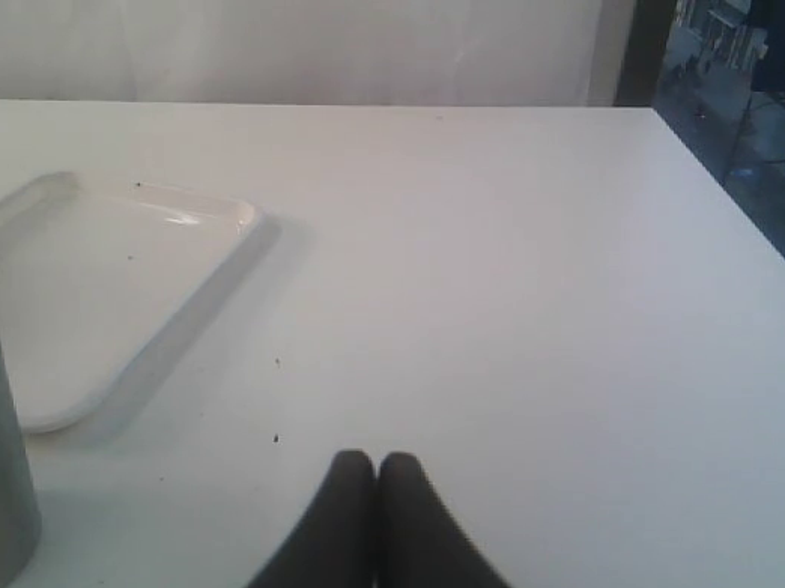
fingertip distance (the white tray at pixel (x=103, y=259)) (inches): 16.3
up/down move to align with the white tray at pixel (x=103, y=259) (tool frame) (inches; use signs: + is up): -2.1
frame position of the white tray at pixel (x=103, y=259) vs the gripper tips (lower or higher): higher
